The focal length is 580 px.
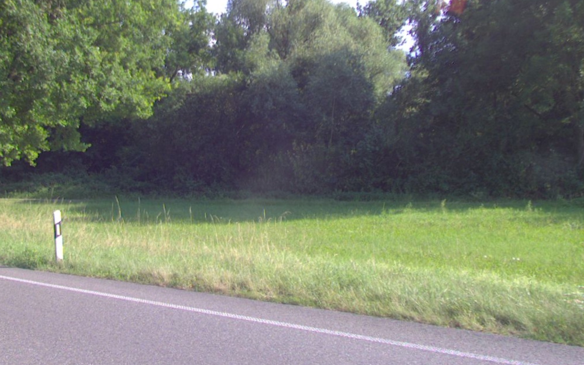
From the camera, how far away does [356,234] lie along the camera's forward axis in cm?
1948

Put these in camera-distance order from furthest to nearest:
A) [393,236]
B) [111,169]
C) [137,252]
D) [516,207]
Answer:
[111,169] > [516,207] > [393,236] > [137,252]

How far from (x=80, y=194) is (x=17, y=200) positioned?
4.39 m

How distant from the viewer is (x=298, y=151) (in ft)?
121

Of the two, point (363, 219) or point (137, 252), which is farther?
point (363, 219)

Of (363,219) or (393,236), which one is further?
(363,219)

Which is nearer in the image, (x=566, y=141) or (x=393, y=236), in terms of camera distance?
(x=393, y=236)

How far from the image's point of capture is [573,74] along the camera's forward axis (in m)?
29.3

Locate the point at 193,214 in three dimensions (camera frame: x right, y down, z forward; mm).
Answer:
(-4674, 1483, 27144)

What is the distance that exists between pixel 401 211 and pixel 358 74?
41.9 ft

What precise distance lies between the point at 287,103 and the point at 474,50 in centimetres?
1042

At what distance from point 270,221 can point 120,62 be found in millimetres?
8663

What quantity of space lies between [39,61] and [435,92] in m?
25.5

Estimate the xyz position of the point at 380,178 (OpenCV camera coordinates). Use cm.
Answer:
(475, -24, 3346)

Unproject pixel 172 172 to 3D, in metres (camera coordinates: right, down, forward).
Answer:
(-8.19, -0.68, 39.29)

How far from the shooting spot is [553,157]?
34156mm

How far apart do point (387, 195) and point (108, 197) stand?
60.8ft

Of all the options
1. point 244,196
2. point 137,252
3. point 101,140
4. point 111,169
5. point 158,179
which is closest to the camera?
point 137,252

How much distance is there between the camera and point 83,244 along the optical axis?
12.8 m

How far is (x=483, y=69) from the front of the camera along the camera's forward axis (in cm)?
3142

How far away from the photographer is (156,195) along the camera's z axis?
36.7 meters

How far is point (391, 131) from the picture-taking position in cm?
3249

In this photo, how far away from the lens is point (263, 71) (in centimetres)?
3402
